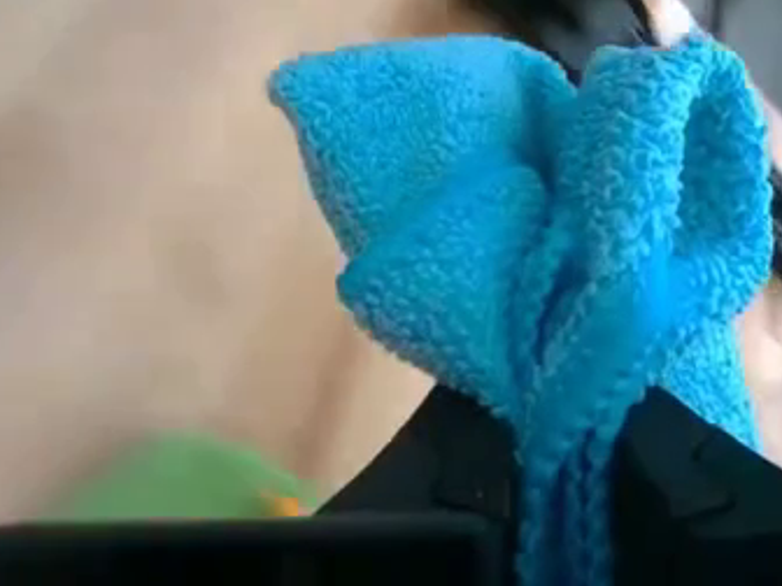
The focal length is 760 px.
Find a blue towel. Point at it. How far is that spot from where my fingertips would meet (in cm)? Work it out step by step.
Where the fingertips would meet: at (550, 362), depth ≈ 10.9 cm
Blue towel: at (555, 252), depth ≈ 8.8 cm
Forward = object depth - fingertip depth = 8.8 - 10.9 = -2.1 cm
Right of the fingertips ≈ -0.1 cm
Down from the fingertips ≈ -1.6 cm
Total distance = √(forward² + right² + down²) = √((-2.1)² + (-0.1)² + (-1.6)²) = 2.6 cm
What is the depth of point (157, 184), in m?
0.244
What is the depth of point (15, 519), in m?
0.187
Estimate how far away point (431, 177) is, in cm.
9.8
